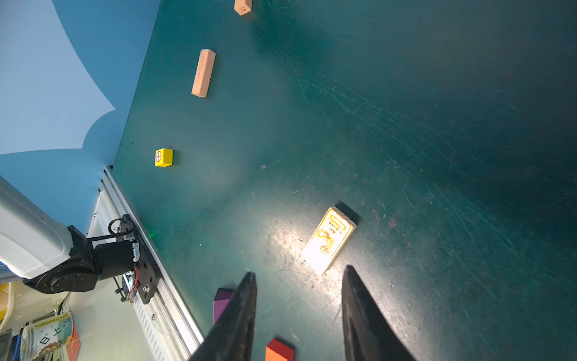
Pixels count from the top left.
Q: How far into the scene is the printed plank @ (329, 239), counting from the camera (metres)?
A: 0.204
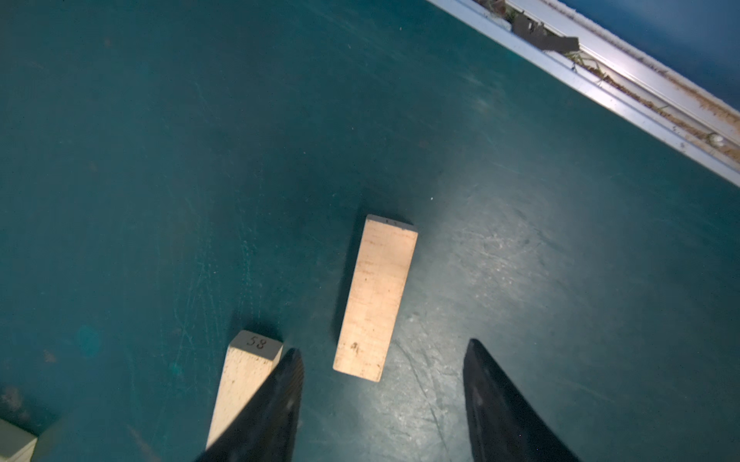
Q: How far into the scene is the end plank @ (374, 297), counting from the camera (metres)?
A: 0.123
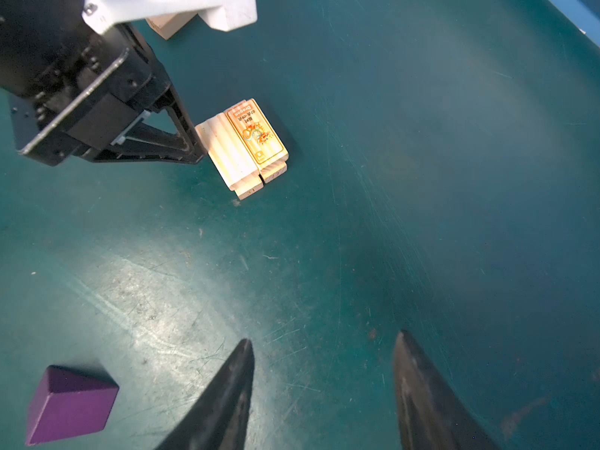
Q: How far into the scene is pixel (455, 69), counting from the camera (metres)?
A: 0.268
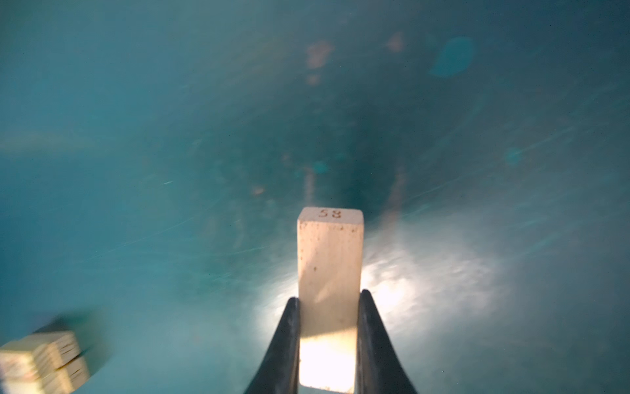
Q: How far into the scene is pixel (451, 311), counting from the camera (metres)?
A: 0.127
